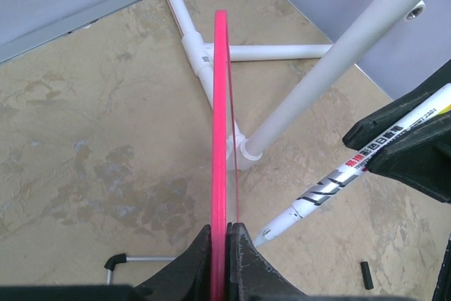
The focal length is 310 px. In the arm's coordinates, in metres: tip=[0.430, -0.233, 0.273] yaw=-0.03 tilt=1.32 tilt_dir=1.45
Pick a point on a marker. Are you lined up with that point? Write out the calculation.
Marker: pixel (447, 98)
Where the gripper would land if lowered vertically: (158, 288)
Offset right in the picture: about 0.082 m
Offset up in the picture: about 0.049 m
Picture right, in the arm's axes = (cos(yaw), sin(yaw)) = (cos(-0.03), sin(-0.03)) = (1.000, -0.030)
Picture up, in the arm's axes = (-sin(yaw), cos(yaw)) = (0.030, 1.000)
Move = offset right * picture right + offset up * picture up = 0.082 * (1.000, -0.030) + 0.049 * (0.030, 1.000) = (0.083, 0.047) m
Goal = tip + move = (0.430, -0.233) + (0.083, 0.047) = (0.513, -0.186) m
Distance to move = sqrt(0.083^2 + 0.047^2) = 0.095 m
Lined up (within 0.02 m)? 0.095 >= 0.02, so no
